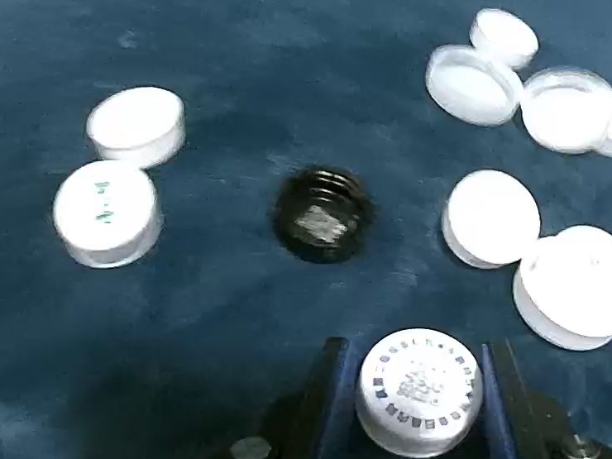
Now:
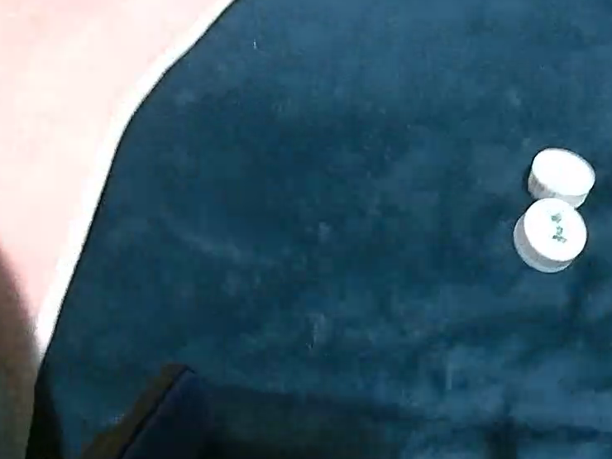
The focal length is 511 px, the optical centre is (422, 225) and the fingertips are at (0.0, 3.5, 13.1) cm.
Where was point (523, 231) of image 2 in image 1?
[56, 218]
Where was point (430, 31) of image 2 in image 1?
out of view
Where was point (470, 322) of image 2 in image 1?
[13, 365]
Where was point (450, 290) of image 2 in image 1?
out of view
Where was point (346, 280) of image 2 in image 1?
out of view
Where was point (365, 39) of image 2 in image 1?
out of view
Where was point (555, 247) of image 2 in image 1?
[101, 231]
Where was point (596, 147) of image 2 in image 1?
[224, 71]
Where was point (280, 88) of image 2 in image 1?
out of view
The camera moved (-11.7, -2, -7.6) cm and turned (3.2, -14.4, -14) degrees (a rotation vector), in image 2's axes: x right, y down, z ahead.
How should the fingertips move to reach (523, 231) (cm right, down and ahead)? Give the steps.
Match in image 1: (56, 218)
Lens distortion: too large to triangulate
Estimated depth ≈ 22.5 cm
Right of the camera = (x - centre x) × depth / focal length = (523 - 422) × 22.5 / 511 = 4.4 cm
Down from the camera = (y - centre y) × depth / focal length = (231 - 225) × 22.5 / 511 = 0.3 cm
Offset = (right, down, depth) - fingertips = (4.4, 0.3, 22.5) - (0.0, 3.5, 13.1) = (4.4, -3.2, 9.4) cm
If I closed now, would that point be between the fingertips? no
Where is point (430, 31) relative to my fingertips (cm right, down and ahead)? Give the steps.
Match in image 1: out of view, so can't triangulate
Estimated depth ≈ 31.0 cm
Right of the camera ≈ 0.5 cm
Down from the camera ≈ -12.3 cm
Offset = (right, down, depth) - fingertips = (0.5, -12.3, 31.0) - (0.0, 3.5, 13.1) = (0.5, -15.8, 17.9) cm
If I closed now, would that point be between the fingertips? no
